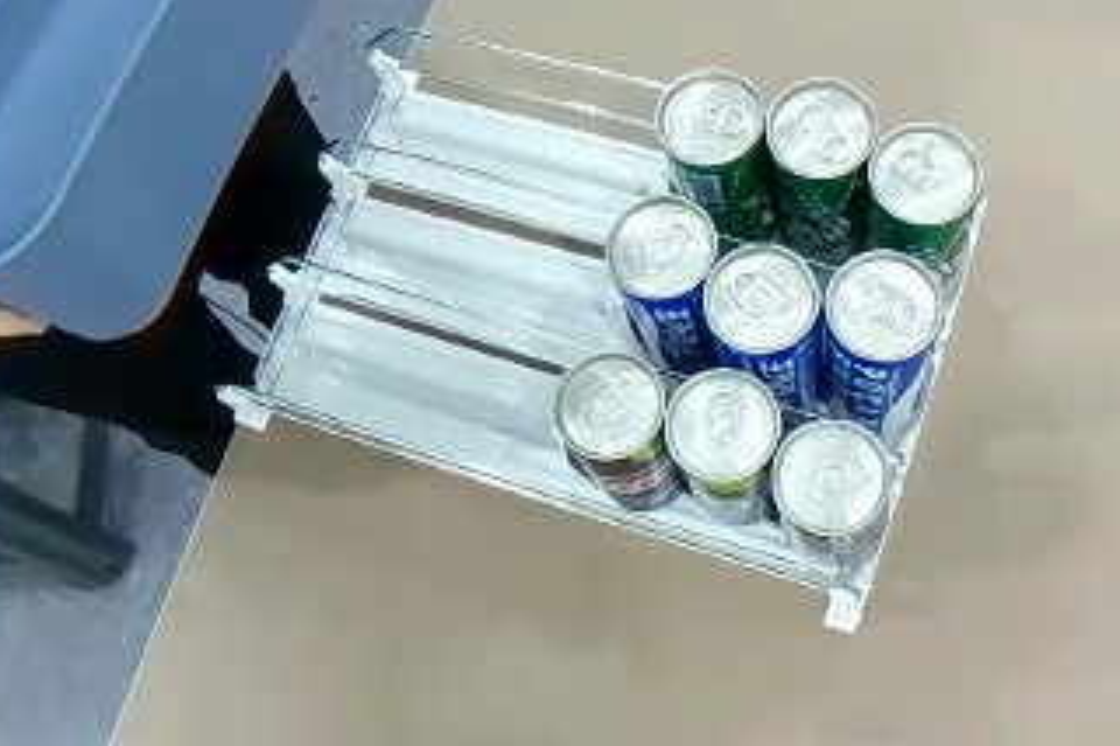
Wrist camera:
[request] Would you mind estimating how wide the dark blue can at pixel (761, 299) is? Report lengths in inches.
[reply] approx. 1.9 inches
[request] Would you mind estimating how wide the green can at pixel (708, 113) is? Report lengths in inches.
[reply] approx. 1.7 inches
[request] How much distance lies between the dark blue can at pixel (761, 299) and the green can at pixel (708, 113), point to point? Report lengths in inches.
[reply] approx. 3.9 inches
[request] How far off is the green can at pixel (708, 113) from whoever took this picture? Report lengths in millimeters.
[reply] approx. 580 millimeters
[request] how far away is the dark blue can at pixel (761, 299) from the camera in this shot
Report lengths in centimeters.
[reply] approx. 55.0 centimeters
